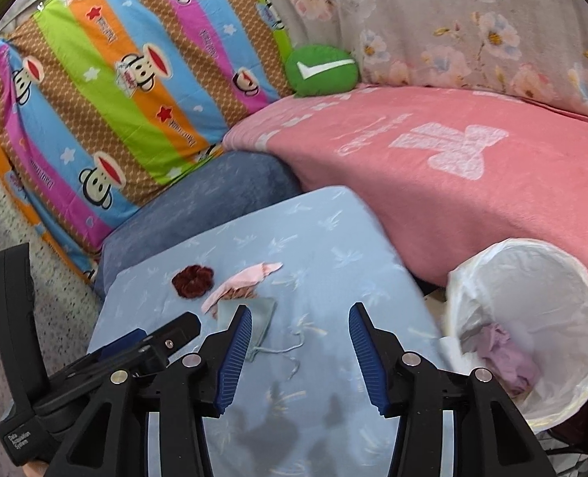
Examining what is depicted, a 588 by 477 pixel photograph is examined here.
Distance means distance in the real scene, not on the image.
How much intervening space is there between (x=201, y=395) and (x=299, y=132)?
29.85 inches

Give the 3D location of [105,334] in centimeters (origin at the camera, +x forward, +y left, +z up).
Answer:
(42.3, 42.5, -20.9)

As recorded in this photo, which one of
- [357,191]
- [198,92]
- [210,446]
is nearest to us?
[210,446]

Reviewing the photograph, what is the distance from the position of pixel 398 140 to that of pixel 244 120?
0.790 metres

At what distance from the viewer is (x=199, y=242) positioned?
1.761 ft

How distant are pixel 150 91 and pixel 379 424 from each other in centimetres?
111.8

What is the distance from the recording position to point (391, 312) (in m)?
0.274

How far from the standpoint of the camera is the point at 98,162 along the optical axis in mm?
723

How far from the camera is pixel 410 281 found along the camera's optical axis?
0.302 metres

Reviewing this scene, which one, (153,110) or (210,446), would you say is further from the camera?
(153,110)

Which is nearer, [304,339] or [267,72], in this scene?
[304,339]

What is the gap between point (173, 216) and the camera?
0.739 m

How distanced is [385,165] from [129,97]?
2.990 ft

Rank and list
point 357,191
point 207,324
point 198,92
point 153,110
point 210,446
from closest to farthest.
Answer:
point 210,446 → point 207,324 → point 357,191 → point 153,110 → point 198,92

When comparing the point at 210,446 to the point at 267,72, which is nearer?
the point at 210,446

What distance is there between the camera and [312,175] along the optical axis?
67.4 cm

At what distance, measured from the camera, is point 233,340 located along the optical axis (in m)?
0.091

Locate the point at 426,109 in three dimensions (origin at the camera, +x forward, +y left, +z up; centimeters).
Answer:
(59.7, -38.1, 38.0)

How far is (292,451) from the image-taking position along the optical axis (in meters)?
0.188

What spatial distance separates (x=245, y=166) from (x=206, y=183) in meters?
0.160

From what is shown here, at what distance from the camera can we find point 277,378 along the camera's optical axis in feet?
0.850

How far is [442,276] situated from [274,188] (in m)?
0.577

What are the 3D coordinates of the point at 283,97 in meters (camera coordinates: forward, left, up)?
(1.137, 0.056, 0.709)
